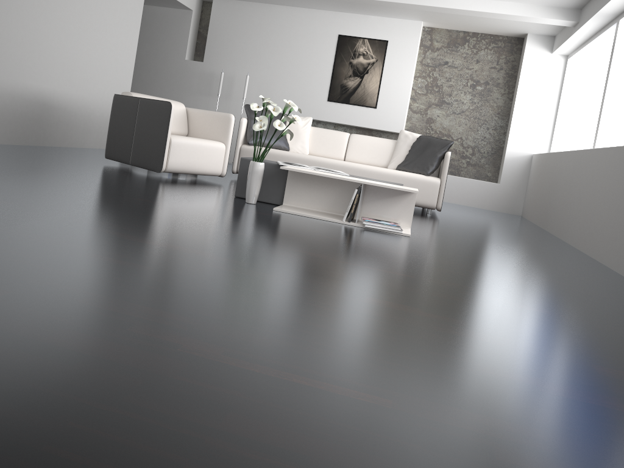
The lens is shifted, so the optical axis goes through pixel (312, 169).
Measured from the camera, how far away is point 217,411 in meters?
0.99

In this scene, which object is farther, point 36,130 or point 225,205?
point 36,130

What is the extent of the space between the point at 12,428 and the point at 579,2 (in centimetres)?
642

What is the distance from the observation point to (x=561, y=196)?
17.8 ft

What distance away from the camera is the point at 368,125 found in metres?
7.90

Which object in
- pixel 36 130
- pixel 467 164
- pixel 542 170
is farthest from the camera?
pixel 467 164

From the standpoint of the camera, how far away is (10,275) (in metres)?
1.53

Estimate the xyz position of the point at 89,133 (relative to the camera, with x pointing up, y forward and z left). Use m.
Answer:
(0.43, 6.49, 2.69)

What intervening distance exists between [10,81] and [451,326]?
4988 mm

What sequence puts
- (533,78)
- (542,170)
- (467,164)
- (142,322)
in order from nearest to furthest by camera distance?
(142,322) < (542,170) < (533,78) < (467,164)

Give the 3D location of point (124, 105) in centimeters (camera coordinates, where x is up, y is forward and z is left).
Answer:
(59, 490, 171)

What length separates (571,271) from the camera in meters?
3.32

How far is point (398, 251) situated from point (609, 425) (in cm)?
180

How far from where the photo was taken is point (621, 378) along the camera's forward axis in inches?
60.2

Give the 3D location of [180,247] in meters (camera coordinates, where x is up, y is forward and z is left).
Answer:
(-0.32, 2.22, 0.54)

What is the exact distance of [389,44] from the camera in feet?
25.7

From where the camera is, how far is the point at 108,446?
830 mm

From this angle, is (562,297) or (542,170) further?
(542,170)

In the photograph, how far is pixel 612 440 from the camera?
114 centimetres

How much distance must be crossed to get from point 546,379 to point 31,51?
18.1 ft

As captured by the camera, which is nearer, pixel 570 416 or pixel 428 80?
pixel 570 416

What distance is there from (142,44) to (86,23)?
261 centimetres

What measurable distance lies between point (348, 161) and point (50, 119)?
329 centimetres
